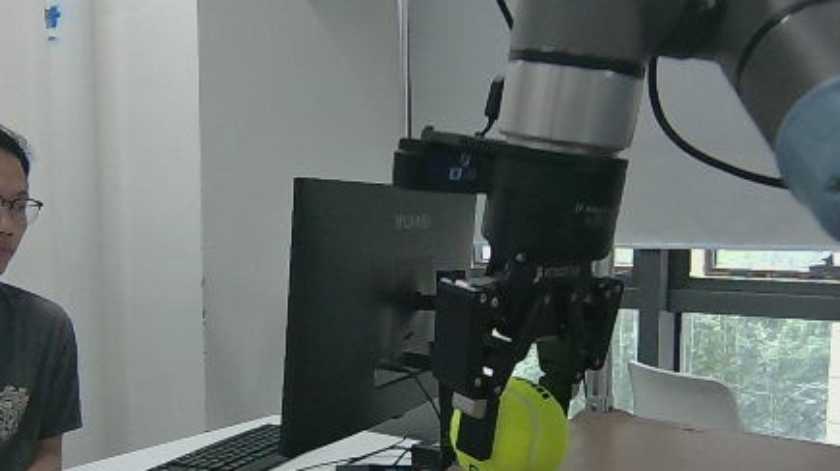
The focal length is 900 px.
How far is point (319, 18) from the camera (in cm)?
250.2
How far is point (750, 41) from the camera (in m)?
0.46
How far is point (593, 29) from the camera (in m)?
0.46
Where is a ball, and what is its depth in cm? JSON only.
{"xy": [530, 433], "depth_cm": 50.4}
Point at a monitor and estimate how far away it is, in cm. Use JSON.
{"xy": [371, 244], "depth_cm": 112.0}
